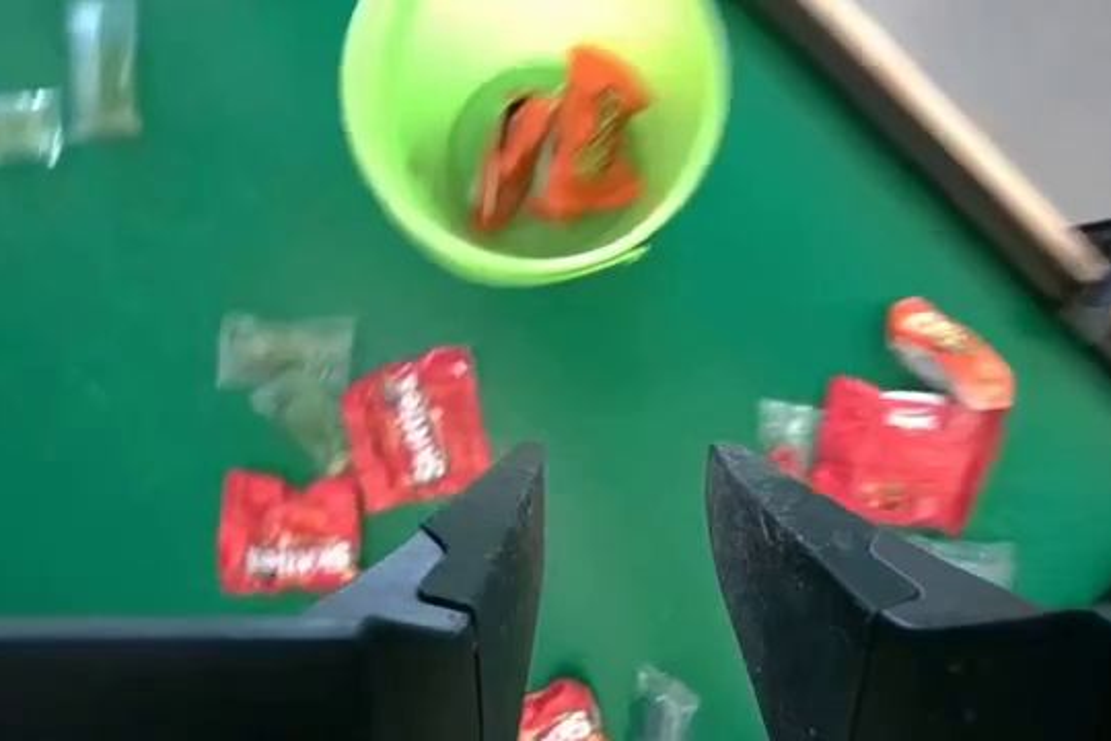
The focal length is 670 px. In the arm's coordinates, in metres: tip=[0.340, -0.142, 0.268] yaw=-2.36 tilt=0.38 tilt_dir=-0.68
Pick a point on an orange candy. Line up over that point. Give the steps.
Orange candy: at (941, 348)
Spot straight below the gripper: (616, 404)
Offset right in the picture ≈ 0.176 m
Offset up in the picture ≈ 0.032 m
Picture right, in the arm's axes = (cos(yaw), sin(yaw)) = (cos(-2.36), sin(-2.36)) = (-0.710, -0.704)
Picture up, in the arm's axes = (-sin(yaw), cos(yaw)) = (0.704, -0.710)
Move = offset right * picture right + offset up * picture up = 0.176 * (-0.710, -0.704) + 0.032 * (0.704, -0.710) = (-0.102, -0.147) m
New position = tip + move = (0.340, -0.142) + (-0.102, -0.147) = (0.238, -0.289) m
Distance to move = sqrt((-0.102)^2 + (-0.147)^2) = 0.179 m
Lined up to begin with (within 0.02 m)? 0.179 >= 0.02, so no
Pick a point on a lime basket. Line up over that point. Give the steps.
Lime basket: at (443, 54)
Spot straight below the gripper: (616, 404)
Offset right in the picture ≈ -0.084 m
Offset up in the picture ≈ 0.169 m
Picture right, in the arm's axes = (cos(yaw), sin(yaw)) = (cos(-2.36), sin(-2.36)) = (-0.710, -0.704)
Picture up, in the arm's axes = (-sin(yaw), cos(yaw)) = (0.704, -0.710)
Move = offset right * picture right + offset up * picture up = -0.084 * (-0.710, -0.704) + 0.169 * (0.704, -0.710) = (0.179, -0.061) m
New position = tip + move = (0.340, -0.142) + (0.179, -0.061) = (0.519, -0.203) m
Distance to move = sqrt(0.179^2 + (-0.061)^2) = 0.189 m
Lined up to begin with (within 0.02 m)? 0.189 >= 0.02, so no
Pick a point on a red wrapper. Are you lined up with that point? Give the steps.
Red wrapper: at (420, 449)
Spot straight below the gripper: (616, 404)
Offset right in the picture ≈ -0.107 m
Offset up in the picture ≈ -0.024 m
Picture right, in the arm's axes = (cos(yaw), sin(yaw)) = (cos(-2.36), sin(-2.36)) = (-0.710, -0.704)
Picture up, in the arm's axes = (-sin(yaw), cos(yaw)) = (0.704, -0.710)
Move = offset right * picture right + offset up * picture up = -0.107 * (-0.710, -0.704) + (-0.024) * (0.704, -0.710) = (0.059, 0.092) m
New position = tip + move = (0.340, -0.142) + (0.059, 0.092) = (0.399, -0.050) m
Distance to move = sqrt(0.059^2 + 0.092^2) = 0.109 m
Lined up (within 0.02 m)? 0.109 >= 0.02, so no
